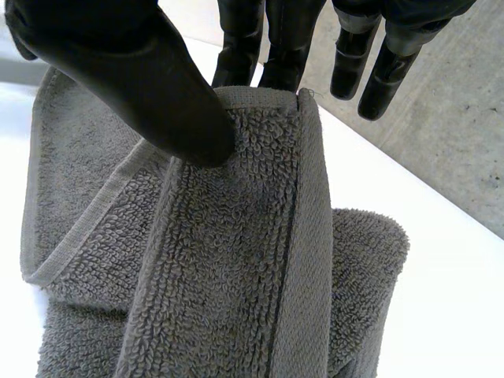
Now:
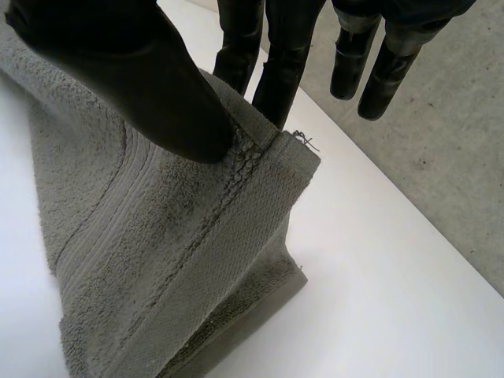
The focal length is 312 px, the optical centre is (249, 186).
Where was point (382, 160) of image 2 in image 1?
[439, 181]
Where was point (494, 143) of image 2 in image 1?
out of view
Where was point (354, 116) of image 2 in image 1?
[397, 135]
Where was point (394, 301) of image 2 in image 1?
out of view
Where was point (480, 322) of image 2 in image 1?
out of view
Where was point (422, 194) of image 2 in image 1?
[501, 217]
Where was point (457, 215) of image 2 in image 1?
out of view
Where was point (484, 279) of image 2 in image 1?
out of view
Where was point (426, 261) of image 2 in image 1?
out of view
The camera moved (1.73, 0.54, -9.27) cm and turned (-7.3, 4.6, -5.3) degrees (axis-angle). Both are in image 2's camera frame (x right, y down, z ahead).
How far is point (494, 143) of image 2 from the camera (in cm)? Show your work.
Match in image 1: out of view, so can't triangulate
Depth ≈ 56.2 cm
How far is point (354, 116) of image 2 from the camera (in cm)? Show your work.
Match in image 1: (397, 135)
Lens distortion: small
Without the rotation = (397, 135) rotated by (7.3, -4.6, 5.3) degrees = (377, 109)
Disparity in x = 377 - 354 = 23 px
Pixels from centre = 377 - 249 = 128 px
Depth = (focal length · move right - pixels from centre · move ahead) / disparity = (312 · 1.73 - 128 · (-9.27)) / 23 = (539.76 - (-1186.56)) / 23 = 1726.32 / 23 = 75.1 cm
